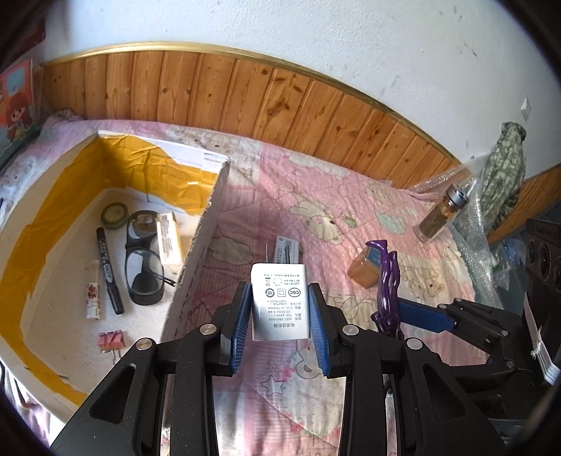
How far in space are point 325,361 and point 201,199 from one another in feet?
0.889

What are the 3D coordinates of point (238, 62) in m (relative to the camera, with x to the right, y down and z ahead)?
(-0.086, -0.382, 0.370)

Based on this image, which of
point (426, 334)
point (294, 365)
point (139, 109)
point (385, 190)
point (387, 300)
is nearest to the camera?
point (387, 300)

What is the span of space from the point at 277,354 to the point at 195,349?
197 millimetres

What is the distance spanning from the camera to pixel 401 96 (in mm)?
428

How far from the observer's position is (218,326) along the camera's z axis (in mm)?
78

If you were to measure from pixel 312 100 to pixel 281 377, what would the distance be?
55.0cm

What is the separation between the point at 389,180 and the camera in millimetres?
642

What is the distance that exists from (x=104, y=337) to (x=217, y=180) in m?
0.221

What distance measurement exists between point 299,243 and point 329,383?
219 mm

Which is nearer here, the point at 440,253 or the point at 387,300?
the point at 387,300

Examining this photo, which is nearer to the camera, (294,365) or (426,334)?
(294,365)

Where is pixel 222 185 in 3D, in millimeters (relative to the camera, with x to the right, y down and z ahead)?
(-61, -53, 230)

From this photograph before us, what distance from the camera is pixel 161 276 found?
8.96 inches

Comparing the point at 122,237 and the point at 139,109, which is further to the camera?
the point at 139,109

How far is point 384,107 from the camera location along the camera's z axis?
0.455m

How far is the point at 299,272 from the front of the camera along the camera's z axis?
0.371ft

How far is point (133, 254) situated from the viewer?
0.241m

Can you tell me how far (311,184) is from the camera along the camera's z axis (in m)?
0.478

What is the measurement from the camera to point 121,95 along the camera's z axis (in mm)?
371

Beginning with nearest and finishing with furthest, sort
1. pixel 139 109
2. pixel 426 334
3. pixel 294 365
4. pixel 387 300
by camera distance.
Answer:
1. pixel 387 300
2. pixel 294 365
3. pixel 426 334
4. pixel 139 109

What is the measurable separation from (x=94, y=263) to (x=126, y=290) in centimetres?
6.2

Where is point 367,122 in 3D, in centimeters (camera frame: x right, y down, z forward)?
(24.3, -29.7, 49.2)
